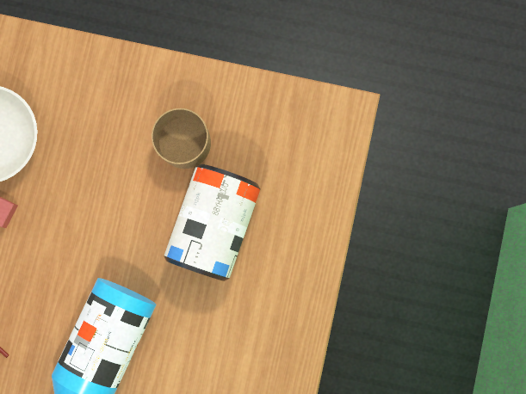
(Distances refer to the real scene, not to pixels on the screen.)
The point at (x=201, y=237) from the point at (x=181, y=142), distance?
132 mm
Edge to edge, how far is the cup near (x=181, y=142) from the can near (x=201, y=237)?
6 mm
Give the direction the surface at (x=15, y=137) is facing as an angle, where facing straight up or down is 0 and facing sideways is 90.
1°
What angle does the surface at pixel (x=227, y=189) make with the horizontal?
11°
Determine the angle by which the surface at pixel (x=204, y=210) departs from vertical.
76°
